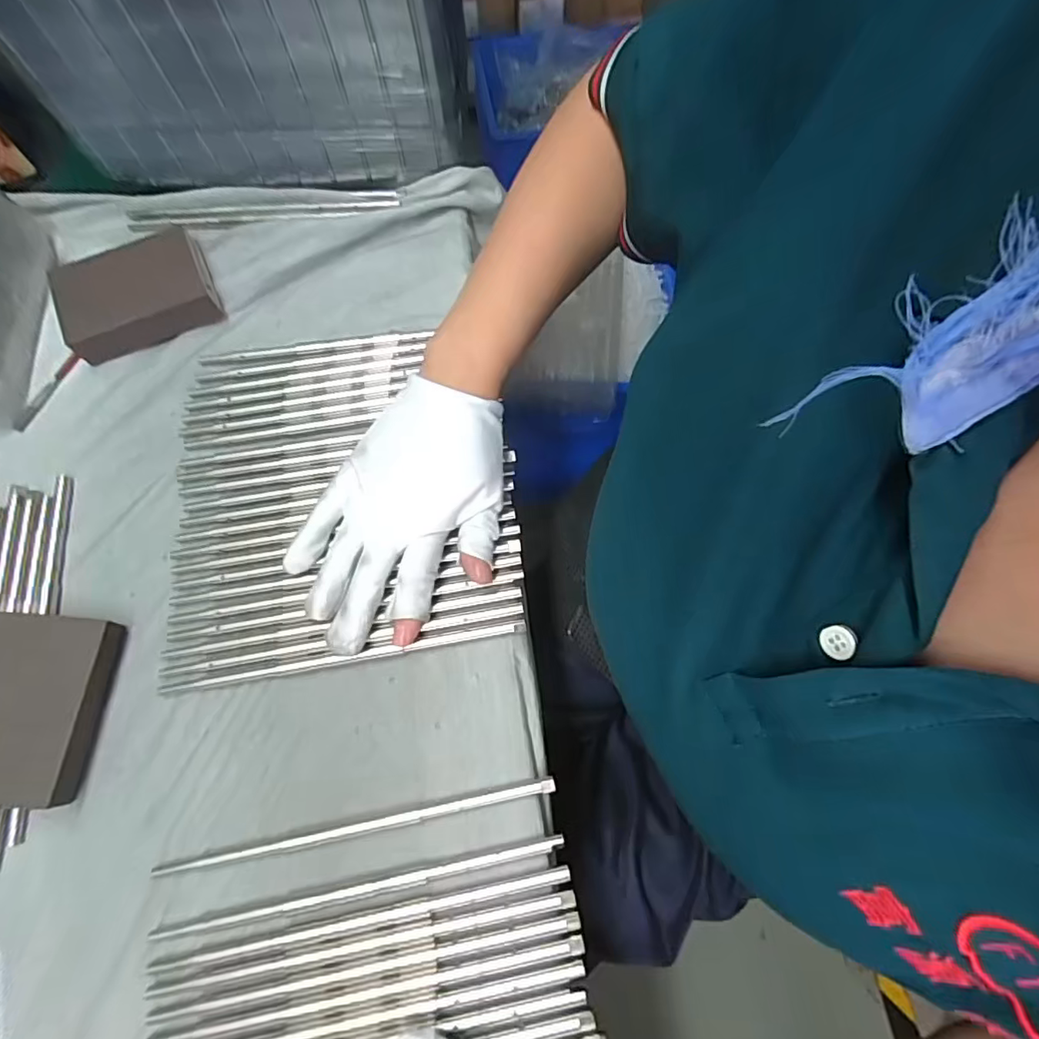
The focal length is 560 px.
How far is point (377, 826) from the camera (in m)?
0.293
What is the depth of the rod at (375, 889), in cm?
28.8
